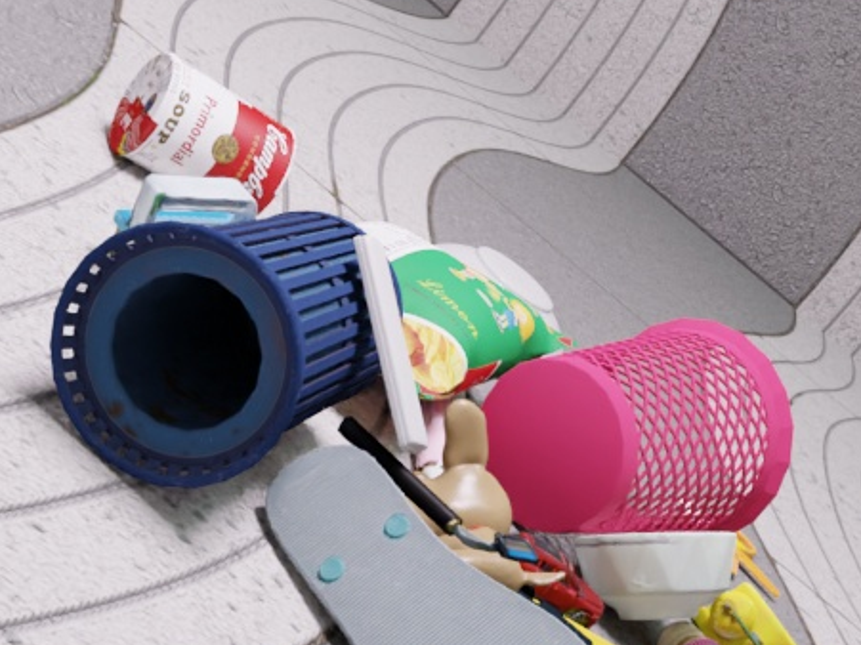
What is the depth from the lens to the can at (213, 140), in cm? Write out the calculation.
Edge pixels: (121, 95), (287, 172)
Real span parallel to the image plane ≈ 14.1 cm
Span in the image = sqrt((287 - 121)^2 + (172 - 95)^2) = 183 px
Focal length ≈ 1750 px
Depth = focal length * real span / span in the image = 1750 * 14.1 / 183 = 134.8 cm
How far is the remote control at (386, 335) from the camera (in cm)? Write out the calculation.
Edge pixels: (368, 234), (418, 464)
Real span parallel to the image plane ≈ 13.8 cm
Span in the image = sqrt((418 - 368)^2 + (464 - 234)^2) = 235 px
Depth = focal length * real span / span in the image = 1750 * 13.8 / 235 = 102.8 cm
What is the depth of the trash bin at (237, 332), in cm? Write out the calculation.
Edge pixels: (49, 350), (375, 350)
Real span parallel to the image plane ≈ 19.1 cm
Span in the image = 375 - 49 = 326 px
Depth = focal length * real span / span in the image = 1750 * 19.1 / 326 = 102.5 cm
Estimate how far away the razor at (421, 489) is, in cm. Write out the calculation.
Edge pixels: (339, 427), (534, 565)
Real span parallel to the image plane ≈ 13.7 cm
Span in the image = sqrt((534 - 339)^2 + (565 - 427)^2) = 239 px
Depth = focal length * real span / span in the image = 1750 * 13.7 / 239 = 100.3 cm
